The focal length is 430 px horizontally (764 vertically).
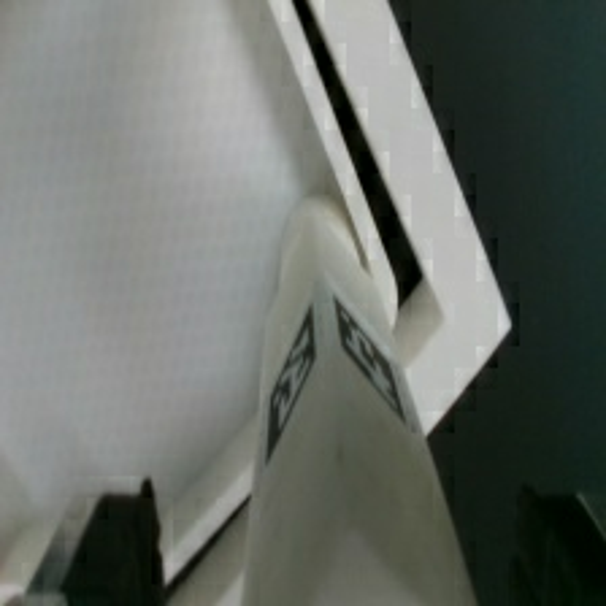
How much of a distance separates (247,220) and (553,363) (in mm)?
156

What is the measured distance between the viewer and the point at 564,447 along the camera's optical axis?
22.4cm

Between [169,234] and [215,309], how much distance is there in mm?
28

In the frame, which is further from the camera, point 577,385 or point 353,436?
point 577,385

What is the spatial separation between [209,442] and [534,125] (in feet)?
0.57

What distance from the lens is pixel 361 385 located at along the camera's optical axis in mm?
91

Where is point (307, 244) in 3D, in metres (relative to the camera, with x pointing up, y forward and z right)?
(0.010, 0.145, 0.000)

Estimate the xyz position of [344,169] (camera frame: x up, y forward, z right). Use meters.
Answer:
(0.028, 0.163, 0.014)

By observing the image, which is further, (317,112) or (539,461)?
(539,461)

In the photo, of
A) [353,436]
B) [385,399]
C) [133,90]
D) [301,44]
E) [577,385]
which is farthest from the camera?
[577,385]

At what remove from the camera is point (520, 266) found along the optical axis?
0.20m

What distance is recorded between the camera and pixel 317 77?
15.7 cm

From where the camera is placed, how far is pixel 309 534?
0.221ft

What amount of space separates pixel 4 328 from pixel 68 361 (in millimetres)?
29

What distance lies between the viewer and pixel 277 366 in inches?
4.87

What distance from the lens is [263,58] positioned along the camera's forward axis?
178mm

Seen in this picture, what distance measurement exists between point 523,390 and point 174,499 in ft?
0.59

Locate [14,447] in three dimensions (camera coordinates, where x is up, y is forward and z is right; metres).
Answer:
(-0.041, 0.206, -0.141)

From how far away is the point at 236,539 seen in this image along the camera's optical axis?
0.21 m

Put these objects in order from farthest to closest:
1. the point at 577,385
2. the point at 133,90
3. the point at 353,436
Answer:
the point at 577,385 → the point at 133,90 → the point at 353,436

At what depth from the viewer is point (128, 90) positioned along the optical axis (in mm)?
178

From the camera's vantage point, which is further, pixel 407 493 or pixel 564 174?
pixel 564 174

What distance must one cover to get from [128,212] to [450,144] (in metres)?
0.14
